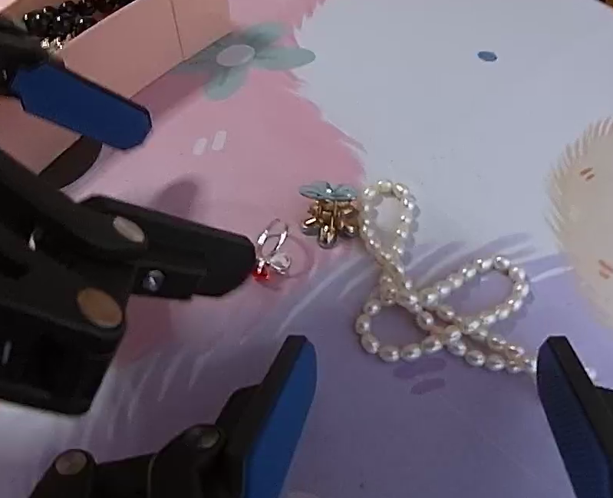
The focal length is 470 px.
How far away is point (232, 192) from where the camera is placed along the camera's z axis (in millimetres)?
184

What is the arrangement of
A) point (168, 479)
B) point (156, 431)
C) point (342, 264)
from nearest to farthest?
point (168, 479) < point (156, 431) < point (342, 264)

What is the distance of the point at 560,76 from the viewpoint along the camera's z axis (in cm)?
21.1

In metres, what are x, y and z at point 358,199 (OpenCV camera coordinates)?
(0.019, -0.018, 0.171)

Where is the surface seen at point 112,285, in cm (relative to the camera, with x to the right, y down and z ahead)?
(-3.4, 0.7, 7.7)

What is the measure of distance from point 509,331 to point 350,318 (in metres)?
0.05

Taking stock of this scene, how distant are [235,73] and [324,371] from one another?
16.2 centimetres

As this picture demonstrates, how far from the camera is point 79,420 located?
5.43 inches

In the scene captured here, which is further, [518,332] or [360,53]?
[360,53]

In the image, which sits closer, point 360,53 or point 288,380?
point 288,380

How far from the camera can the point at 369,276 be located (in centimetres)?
15.6

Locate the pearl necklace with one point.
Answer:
[440, 301]

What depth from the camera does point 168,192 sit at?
0.618 ft

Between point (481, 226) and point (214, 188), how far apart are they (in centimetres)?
10.5

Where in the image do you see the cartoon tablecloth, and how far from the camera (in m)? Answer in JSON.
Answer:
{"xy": [502, 93], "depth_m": 0.204}

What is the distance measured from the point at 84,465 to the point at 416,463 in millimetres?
88

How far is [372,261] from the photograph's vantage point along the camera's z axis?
16.0 centimetres

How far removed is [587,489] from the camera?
6.8cm

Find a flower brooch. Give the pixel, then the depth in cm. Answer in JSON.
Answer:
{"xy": [333, 216], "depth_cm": 16.7}

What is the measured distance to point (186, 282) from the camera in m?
0.10
